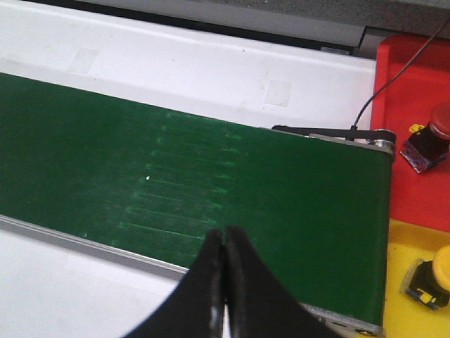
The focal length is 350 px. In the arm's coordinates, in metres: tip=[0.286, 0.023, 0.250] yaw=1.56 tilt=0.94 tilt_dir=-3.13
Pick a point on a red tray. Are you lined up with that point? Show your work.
Red tray: at (420, 195)
Going straight down, the gripper lands at: (236, 327)
Gap right in the picture ≈ 0.199 m
Gap up in the picture ≈ 0.134 m
Picture right, in the arm's axes = (cos(yaw), sin(yaw)) = (cos(1.56), sin(1.56)) = (0.011, 1.000)
Picture up, in the arm's axes = (-sin(yaw), cos(yaw)) = (-1.000, 0.011)
Move = gap right × picture right + gap up × picture up = 0.199 × (0.011, 1.000) + 0.134 × (-1.000, 0.011) = (-0.132, 0.200) m
Target = tip + move = (0.286, 0.023) + (-0.132, 0.200) = (0.154, 0.223) m
Distance to move = √((-0.132)² + 0.200²) = 0.240 m
Lined up (within 0.02 m)? 0.240 ≥ 0.02, so no
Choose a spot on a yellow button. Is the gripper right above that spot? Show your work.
Yellow button: at (441, 262)
Going straight down, the gripper lands at: (236, 327)
Gap right in the picture ≈ 0.157 m
Gap up in the picture ≈ 0.043 m
Picture right, in the arm's axes = (cos(yaw), sin(yaw)) = (cos(1.56), sin(1.56)) = (0.011, 1.000)
Picture up, in the arm's axes = (-sin(yaw), cos(yaw)) = (-1.000, 0.011)
Move = gap right × picture right + gap up × picture up = 0.157 × (0.011, 1.000) + 0.043 × (-1.000, 0.011) = (-0.041, 0.157) m
Target = tip + move = (0.286, 0.023) + (-0.041, 0.157) = (0.245, 0.180) m
Distance to move = √((-0.041)² + 0.157²) = 0.162 m
Lined up (within 0.02 m)? 0.162 ≥ 0.02, so no
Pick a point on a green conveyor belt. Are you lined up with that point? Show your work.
Green conveyor belt: at (138, 177)
Going straight down, the gripper lands at: (236, 327)
Gap right in the picture ≈ -0.087 m
Gap up in the picture ≈ 0.124 m
Picture right, in the arm's axes = (cos(yaw), sin(yaw)) = (cos(1.56), sin(1.56)) = (0.011, 1.000)
Picture up, in the arm's axes = (-sin(yaw), cos(yaw)) = (-1.000, 0.011)
Move = gap right × picture right + gap up × picture up = -0.087 × (0.011, 1.000) + 0.124 × (-1.000, 0.011) = (-0.125, -0.086) m
Target = tip + move = (0.286, 0.023) + (-0.125, -0.086) = (0.161, -0.063) m
Distance to move = √((-0.125)² + (-0.086)²) = 0.152 m
Lined up (within 0.02 m)? 0.152 ≥ 0.02, so no
